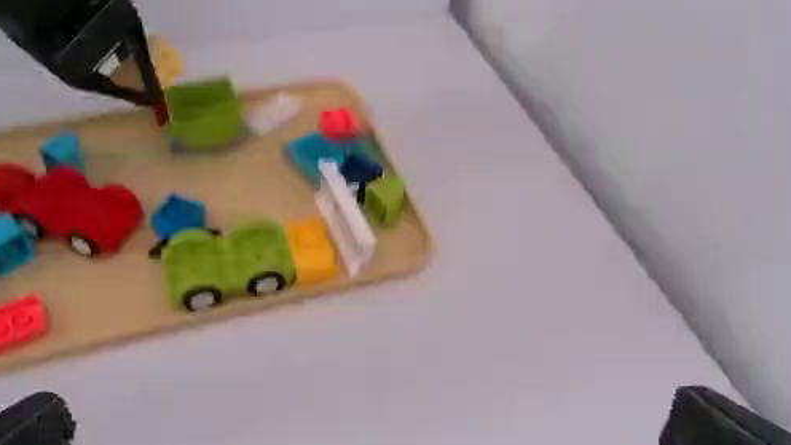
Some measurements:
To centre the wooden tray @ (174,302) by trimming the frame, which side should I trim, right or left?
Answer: Right
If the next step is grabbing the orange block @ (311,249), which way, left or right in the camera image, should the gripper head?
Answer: Left
